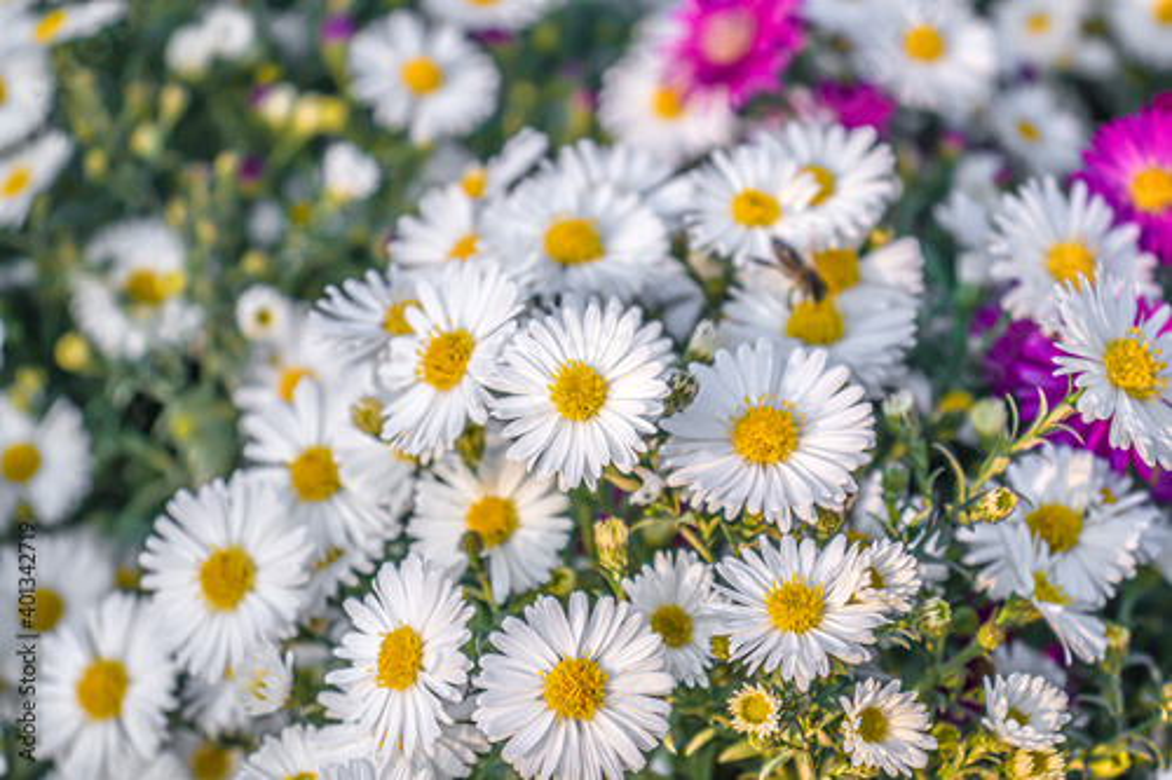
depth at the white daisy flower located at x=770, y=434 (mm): 212
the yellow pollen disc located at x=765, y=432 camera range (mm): 213
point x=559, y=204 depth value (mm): 262
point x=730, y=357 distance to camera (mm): 218
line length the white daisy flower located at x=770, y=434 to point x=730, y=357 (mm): 14
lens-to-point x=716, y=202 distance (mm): 257
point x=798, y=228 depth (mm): 250
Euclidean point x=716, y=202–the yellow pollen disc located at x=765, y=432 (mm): 60
